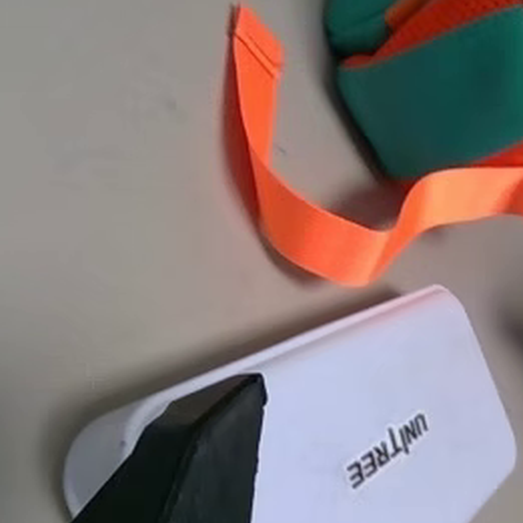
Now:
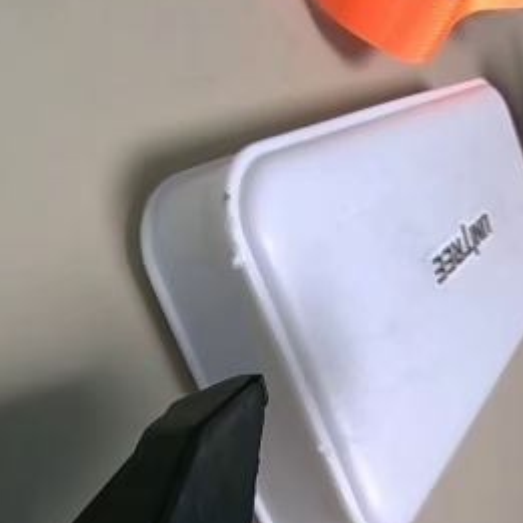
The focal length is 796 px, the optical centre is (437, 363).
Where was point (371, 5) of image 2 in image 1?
[313, 243]
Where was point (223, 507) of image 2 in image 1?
on the gripper
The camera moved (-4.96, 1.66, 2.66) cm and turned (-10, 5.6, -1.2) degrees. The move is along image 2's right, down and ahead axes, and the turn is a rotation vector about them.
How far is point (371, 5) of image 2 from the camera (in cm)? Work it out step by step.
Same point in image 1: (313, 243)
Lens distortion: small
With the camera's turn undone = (313, 243) rotated by (10, -5.6, 1.2) degrees = (229, 88)
Parallax in x = 229 - 371 = -142 px
Pixels from centre = 229 - 437 = -208 px
Depth = (focal length * move right - pixels from centre * move ahead) / parallax = (796 * (-4.96) - (-208) * 2.66) / (-142) = (-3948.16 - (-553.28)) / (-142) = -3394.88 / (-142) = 23.9 cm
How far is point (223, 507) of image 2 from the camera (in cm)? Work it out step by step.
Same point in image 1: it moves with the camera, so can't triangulate
Depth ≈ 10.4 cm
